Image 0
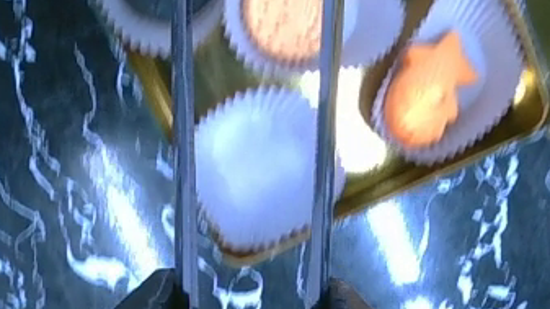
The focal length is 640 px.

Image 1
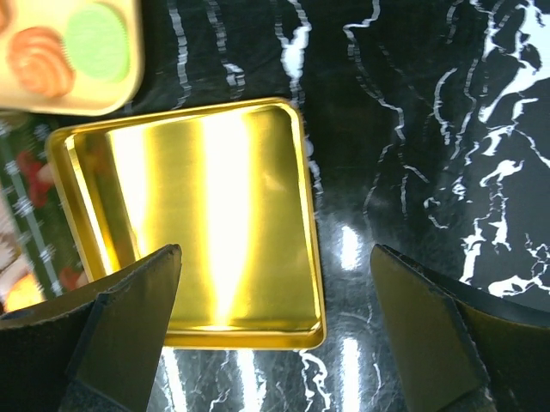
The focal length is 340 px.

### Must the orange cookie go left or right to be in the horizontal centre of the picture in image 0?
Left.

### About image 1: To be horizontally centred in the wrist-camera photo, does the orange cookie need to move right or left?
Right.

